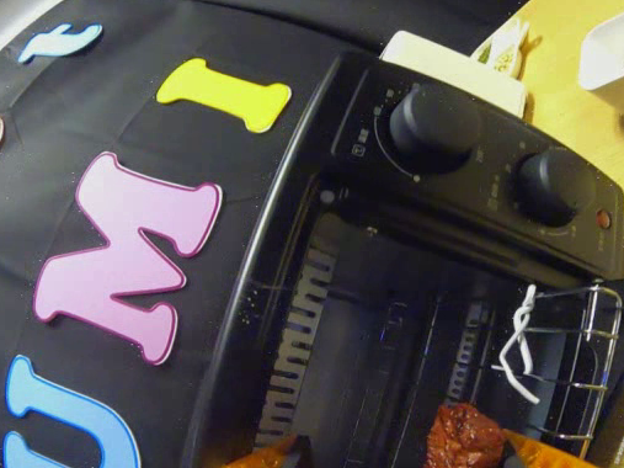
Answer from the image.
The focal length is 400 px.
Camera distance of the black toaster oven at (478,175)? (Unit: centimetres) Just the number.
14.0
Looking at this photo, what's the depth of the spot at (587,407)? (Unit: centimetres) Just the number.
11.2
Do you think the black cloth wall at (145,126) or the cream box at (453,70) is closer to the camera?
cream box
Determine the distance from the black toaster oven at (478,175) to the black cloth wall at (145,126). (Unit: centimetres) Just the number.
83.5
Which is farther from the spot the photo was taken from, the spot at (392,75) or the spot at (275,72)?
spot at (275,72)
